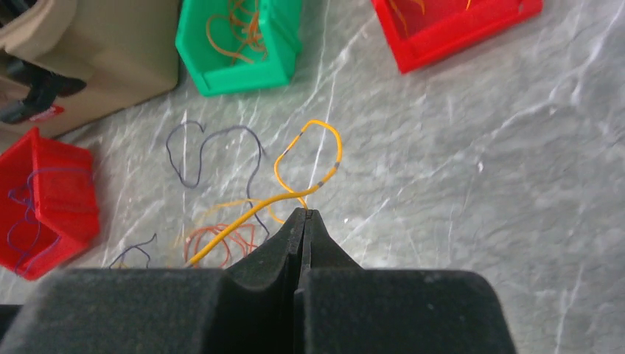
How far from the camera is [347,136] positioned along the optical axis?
33.2 cm

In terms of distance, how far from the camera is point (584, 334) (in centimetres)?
22.4

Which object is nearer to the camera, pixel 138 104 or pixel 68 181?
pixel 68 181

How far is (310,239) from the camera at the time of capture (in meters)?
0.103

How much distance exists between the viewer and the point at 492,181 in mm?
269

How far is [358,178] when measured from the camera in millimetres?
317

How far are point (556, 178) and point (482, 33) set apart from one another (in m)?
0.134

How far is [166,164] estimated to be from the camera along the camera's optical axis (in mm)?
433

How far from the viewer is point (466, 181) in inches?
10.88

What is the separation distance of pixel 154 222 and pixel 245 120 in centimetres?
18.2

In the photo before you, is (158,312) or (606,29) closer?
(158,312)

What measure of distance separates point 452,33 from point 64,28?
0.358m

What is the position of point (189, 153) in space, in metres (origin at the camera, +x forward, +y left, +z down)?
(0.419, 0.170, -0.030)

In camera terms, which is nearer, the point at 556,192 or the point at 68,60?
the point at 556,192

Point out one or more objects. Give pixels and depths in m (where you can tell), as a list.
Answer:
- green bin (243, 37): 0.418 m
- yellow wire (250, 212)

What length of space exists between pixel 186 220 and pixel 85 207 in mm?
177

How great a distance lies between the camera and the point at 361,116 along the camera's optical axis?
0.331 m

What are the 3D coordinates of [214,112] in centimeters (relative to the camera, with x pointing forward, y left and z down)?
(41.7, 13.5, -8.2)
